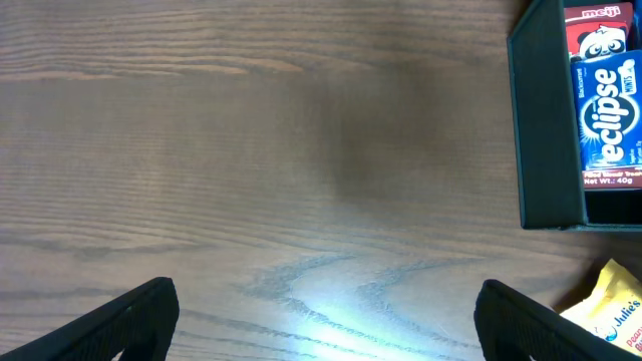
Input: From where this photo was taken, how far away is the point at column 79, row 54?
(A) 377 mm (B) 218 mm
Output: (A)
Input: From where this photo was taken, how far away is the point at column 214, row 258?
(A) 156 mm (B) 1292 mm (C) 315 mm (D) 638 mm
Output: (C)
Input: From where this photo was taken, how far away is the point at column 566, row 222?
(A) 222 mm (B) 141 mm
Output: (A)
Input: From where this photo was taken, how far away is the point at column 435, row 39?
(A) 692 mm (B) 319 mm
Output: (B)
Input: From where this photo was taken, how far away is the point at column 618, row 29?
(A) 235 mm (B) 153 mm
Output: (A)
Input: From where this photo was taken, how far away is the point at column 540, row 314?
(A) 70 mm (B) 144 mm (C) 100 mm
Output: (A)
